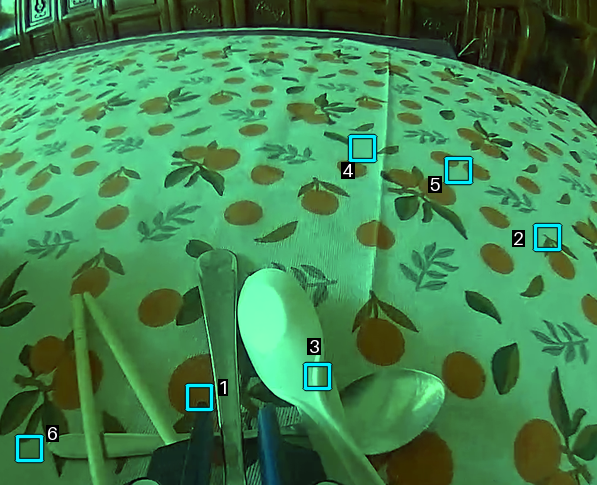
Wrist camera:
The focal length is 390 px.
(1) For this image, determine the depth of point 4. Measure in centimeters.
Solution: approximately 26.0 centimetres
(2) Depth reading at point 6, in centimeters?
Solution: approximately 10.7 centimetres
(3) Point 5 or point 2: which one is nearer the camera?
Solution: point 2
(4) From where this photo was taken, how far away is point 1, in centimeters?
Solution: approximately 12.9 centimetres
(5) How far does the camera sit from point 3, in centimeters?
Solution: approximately 11.6 centimetres
